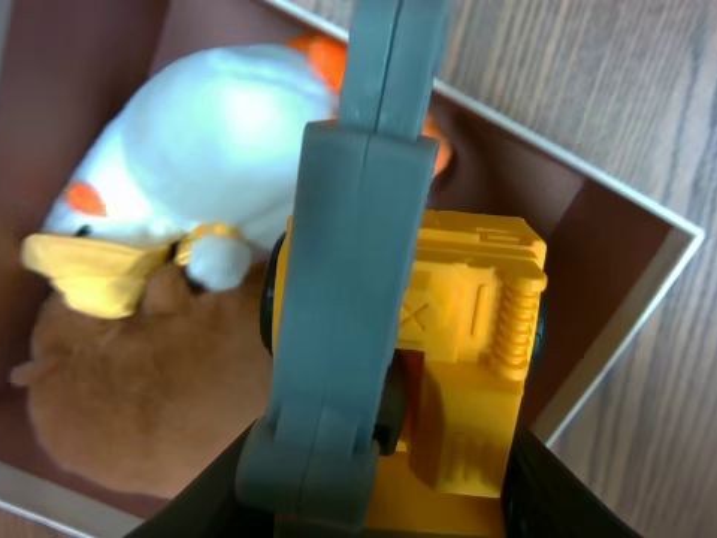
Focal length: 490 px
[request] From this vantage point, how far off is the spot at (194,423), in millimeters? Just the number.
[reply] 174
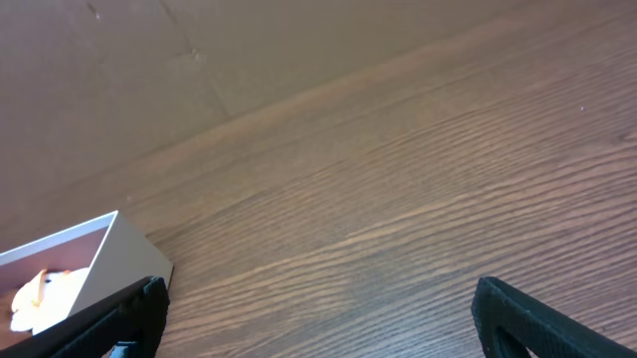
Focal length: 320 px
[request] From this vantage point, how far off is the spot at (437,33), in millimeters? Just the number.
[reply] 587
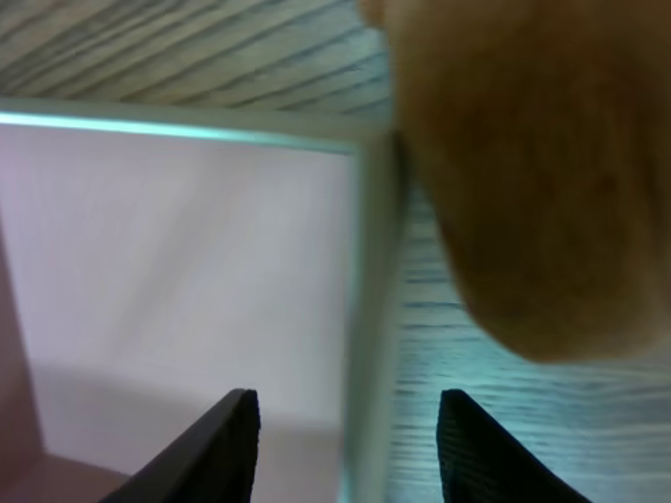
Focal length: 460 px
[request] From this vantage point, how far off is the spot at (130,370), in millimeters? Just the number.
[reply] 216
